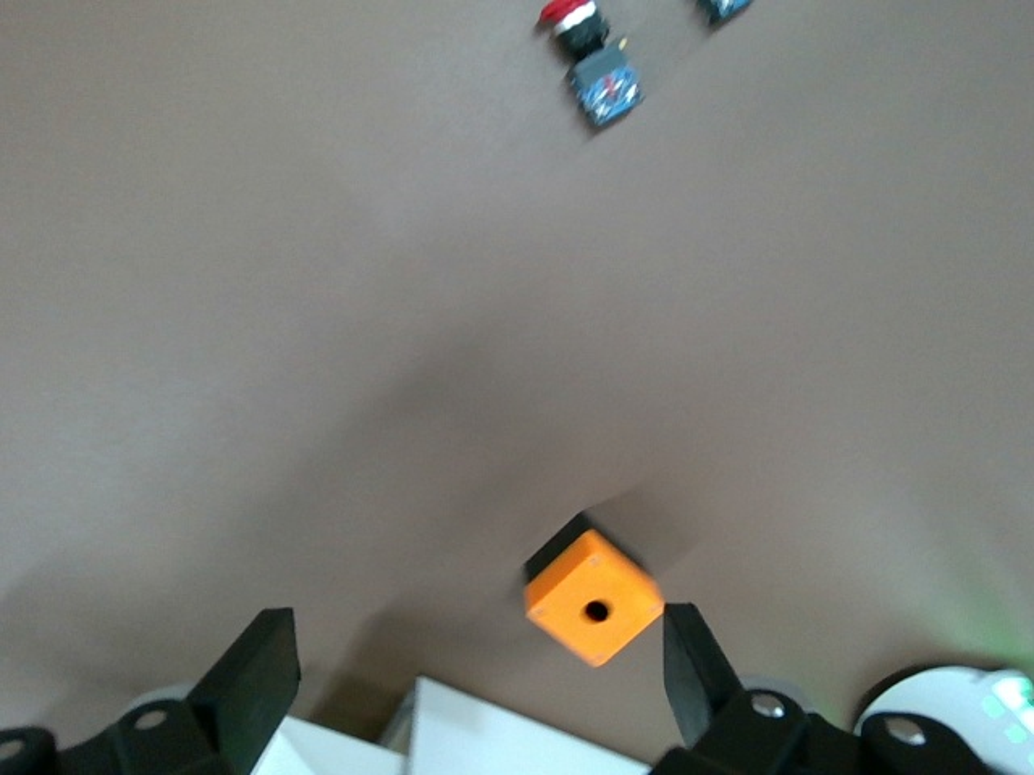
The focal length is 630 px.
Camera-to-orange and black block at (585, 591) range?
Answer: I'd say 46.2 cm.
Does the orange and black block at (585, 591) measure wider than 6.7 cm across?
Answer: yes
